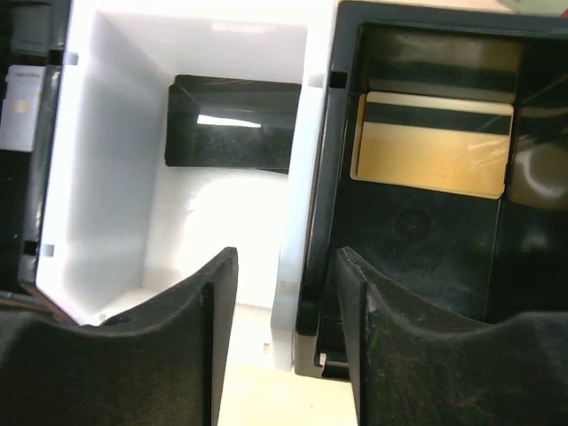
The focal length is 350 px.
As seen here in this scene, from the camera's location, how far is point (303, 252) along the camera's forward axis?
0.479ft

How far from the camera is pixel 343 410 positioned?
22.1cm

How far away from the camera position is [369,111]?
0.22m

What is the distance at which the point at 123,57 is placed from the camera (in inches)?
7.02

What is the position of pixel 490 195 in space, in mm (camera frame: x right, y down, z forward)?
(122, -13, 211)

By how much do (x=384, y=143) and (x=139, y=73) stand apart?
0.15 metres

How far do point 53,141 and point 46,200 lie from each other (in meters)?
0.03

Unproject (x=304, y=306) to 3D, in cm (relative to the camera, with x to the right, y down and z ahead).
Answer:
(0.6, 3.7, 14.5)

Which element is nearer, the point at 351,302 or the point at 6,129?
the point at 351,302

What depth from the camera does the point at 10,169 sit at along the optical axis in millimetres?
242

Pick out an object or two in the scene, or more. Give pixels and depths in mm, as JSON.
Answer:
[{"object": "pale card", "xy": [21, 106], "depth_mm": 235}, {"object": "gold card", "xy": [432, 150], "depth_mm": 215}, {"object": "glossy black card", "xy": [232, 123], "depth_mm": 222}, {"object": "tray", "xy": [106, 195], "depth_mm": 184}]

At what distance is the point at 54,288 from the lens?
0.16 m

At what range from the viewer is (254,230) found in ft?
0.75

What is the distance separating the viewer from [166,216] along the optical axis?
235mm

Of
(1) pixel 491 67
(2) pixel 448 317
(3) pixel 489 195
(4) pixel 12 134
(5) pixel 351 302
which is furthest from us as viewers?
(4) pixel 12 134

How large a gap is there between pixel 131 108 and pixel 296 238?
123 mm

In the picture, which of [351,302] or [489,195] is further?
[489,195]

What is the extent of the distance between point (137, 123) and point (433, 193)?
0.18m
